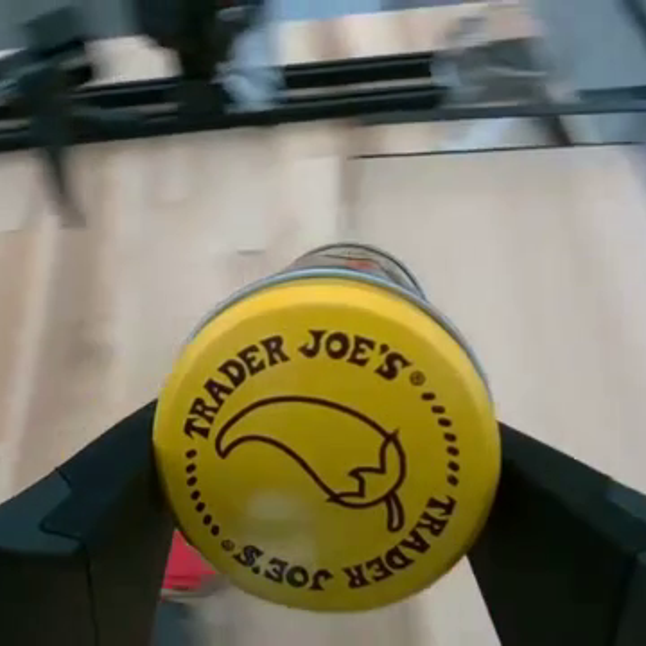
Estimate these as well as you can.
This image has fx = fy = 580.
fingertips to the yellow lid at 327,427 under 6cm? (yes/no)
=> yes
